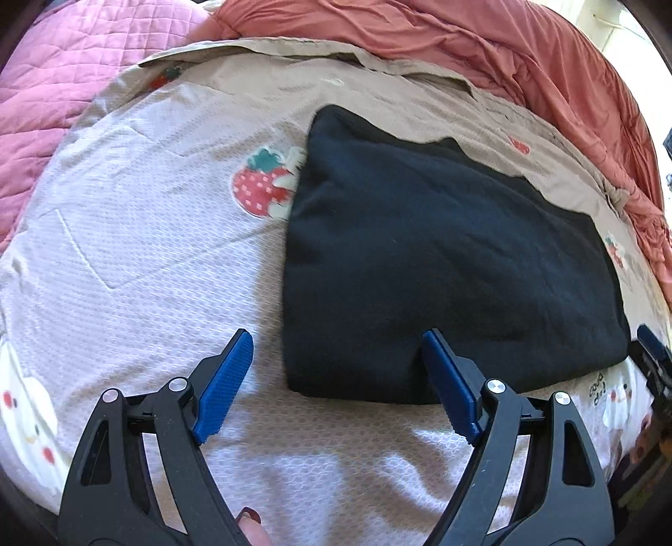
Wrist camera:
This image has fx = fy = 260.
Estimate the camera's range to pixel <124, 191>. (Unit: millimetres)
155 mm
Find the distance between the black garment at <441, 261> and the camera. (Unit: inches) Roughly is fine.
5 in
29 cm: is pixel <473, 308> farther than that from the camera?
nope
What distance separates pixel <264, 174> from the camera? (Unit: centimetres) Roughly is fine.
18 cm
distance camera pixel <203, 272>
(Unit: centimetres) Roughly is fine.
14 cm
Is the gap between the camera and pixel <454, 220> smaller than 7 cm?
nope
